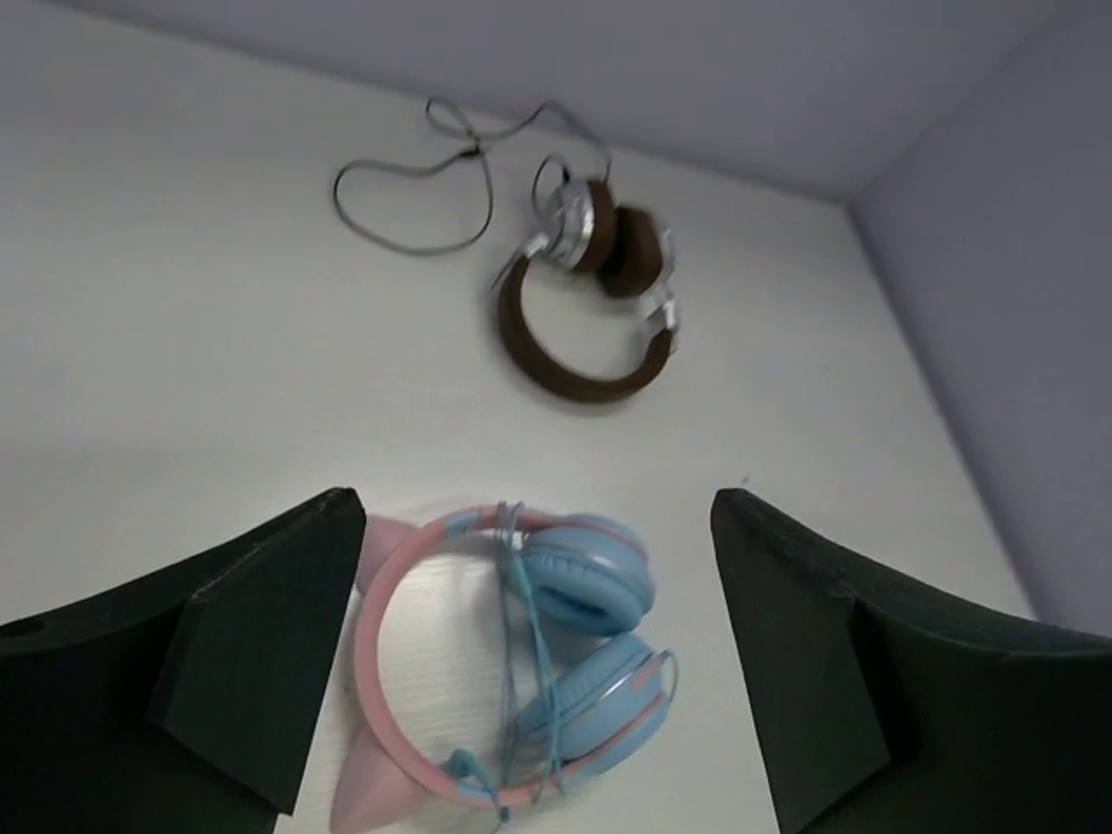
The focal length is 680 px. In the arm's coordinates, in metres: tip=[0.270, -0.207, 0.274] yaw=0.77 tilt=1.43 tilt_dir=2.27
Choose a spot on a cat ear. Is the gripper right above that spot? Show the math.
Cat ear: pixel (384, 534)
Going straight down, the gripper lands at: (343, 690)
Error right in the image ≈ 0.010 m
Error up in the image ≈ 0.089 m
Image right, in the arm's axes = (cos(yaw), sin(yaw)) = (cos(0.77), sin(0.77)) = (0.718, 0.696)
Image up, in the arm's axes = (-sin(yaw), cos(yaw)) = (-0.696, 0.718)
Move = error right · image right + error up · image up = 0.010 · (0.718, 0.696) + 0.089 · (-0.696, 0.718) = (-0.055, 0.071) m
Target = tip + move = (0.270, -0.207) + (-0.055, 0.071) = (0.215, -0.136) m
Distance to move = √((-0.055)² + 0.071²) = 0.090 m
Lined up (within 0.02 m)? 0.090 ≥ 0.02, so no
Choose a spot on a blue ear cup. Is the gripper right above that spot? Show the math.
Blue ear cup: pixel (593, 582)
Going straight down, the gripper lands at: (343, 690)
Error right in the image ≈ 0.126 m
Error up in the image ≈ 0.059 m
Image right, in the arm's axes = (cos(yaw), sin(yaw)) = (cos(0.77), sin(0.77)) = (0.718, 0.696)
Image up, in the arm's axes = (-sin(yaw), cos(yaw)) = (-0.696, 0.718)
Move = error right · image right + error up · image up = 0.126 · (0.718, 0.696) + 0.059 · (-0.696, 0.718) = (0.049, 0.130) m
Target = tip + move = (0.270, -0.207) + (0.049, 0.130) = (0.319, -0.077) m
Distance to move = √(0.049² + 0.130²) = 0.139 m
Lined up (within 0.02 m)? 0.139 ≥ 0.02, so no
